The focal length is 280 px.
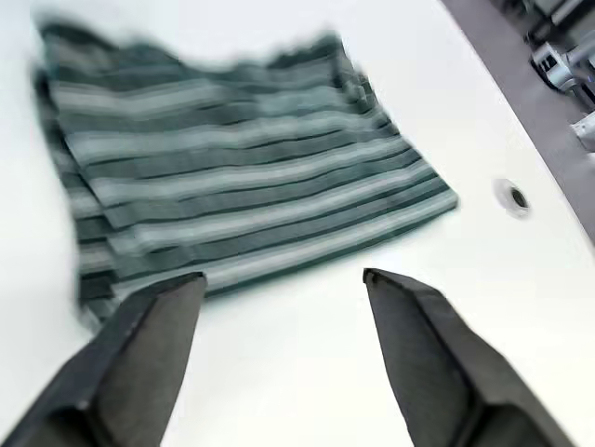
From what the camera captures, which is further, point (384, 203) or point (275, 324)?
point (384, 203)

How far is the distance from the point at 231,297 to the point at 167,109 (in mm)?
164

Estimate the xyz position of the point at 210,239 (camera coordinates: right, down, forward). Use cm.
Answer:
(-6.3, -0.3, 20.7)

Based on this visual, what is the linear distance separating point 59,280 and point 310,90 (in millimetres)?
271

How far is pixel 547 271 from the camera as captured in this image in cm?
32.0

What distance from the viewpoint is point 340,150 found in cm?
28.2

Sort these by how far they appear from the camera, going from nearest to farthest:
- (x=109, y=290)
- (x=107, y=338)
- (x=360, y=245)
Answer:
(x=107, y=338), (x=109, y=290), (x=360, y=245)

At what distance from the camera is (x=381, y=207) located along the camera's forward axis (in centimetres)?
27.0

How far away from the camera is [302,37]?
0.333m

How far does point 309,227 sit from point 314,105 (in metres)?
0.139

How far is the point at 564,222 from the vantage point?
369mm

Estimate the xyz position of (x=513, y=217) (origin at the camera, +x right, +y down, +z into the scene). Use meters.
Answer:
(0.257, -0.031, 0.334)

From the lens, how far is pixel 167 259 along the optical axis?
0.631 ft

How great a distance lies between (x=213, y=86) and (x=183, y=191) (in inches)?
4.41

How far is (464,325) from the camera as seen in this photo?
6.3 cm

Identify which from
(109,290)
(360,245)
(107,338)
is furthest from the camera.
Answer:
(360,245)

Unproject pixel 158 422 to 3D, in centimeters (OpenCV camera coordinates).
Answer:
(-3.4, 4.4, 6.9)

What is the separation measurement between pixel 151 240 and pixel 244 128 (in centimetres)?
12.8

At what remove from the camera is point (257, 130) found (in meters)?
0.253

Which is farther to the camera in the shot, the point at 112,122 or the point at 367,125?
the point at 367,125

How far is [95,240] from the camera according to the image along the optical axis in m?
0.182

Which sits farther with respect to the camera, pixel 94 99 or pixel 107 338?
pixel 94 99

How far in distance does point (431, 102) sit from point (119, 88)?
14.20 inches
